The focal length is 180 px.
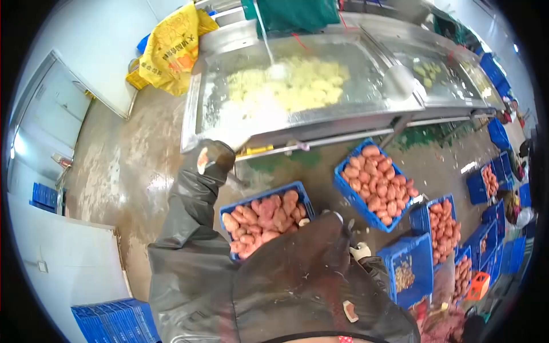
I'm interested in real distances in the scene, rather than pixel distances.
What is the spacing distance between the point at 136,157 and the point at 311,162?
207.6 centimetres

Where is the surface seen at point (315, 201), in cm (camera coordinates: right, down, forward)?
(31.6, 26.0, 134.4)

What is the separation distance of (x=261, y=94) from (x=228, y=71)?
287mm

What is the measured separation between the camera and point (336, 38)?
2.835 feet

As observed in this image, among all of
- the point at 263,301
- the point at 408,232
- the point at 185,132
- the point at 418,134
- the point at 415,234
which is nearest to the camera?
the point at 263,301

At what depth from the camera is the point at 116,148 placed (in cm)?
192.1

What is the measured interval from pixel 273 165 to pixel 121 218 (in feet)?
6.254

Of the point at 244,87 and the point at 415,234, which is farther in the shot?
the point at 415,234

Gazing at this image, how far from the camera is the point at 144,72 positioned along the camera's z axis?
0.713 metres

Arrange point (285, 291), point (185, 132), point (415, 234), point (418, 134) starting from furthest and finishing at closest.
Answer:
point (418, 134) → point (415, 234) → point (185, 132) → point (285, 291)

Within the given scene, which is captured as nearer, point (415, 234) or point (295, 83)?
point (295, 83)

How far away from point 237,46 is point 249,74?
26.4cm

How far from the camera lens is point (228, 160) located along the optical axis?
382 mm

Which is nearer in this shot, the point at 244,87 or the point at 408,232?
the point at 244,87

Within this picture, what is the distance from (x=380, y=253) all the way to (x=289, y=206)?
84.7cm

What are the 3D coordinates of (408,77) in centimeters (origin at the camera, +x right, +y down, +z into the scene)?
(76.6, -52.6, 68.7)

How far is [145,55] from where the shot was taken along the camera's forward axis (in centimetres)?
64.6

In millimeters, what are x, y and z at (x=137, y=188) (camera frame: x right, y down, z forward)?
(-1650, 238, 1599)

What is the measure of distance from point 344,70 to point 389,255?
1262mm

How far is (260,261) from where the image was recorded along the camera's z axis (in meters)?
0.308

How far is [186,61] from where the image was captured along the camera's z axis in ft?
2.691

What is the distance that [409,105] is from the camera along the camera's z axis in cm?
62.3

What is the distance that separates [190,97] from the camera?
77.3cm
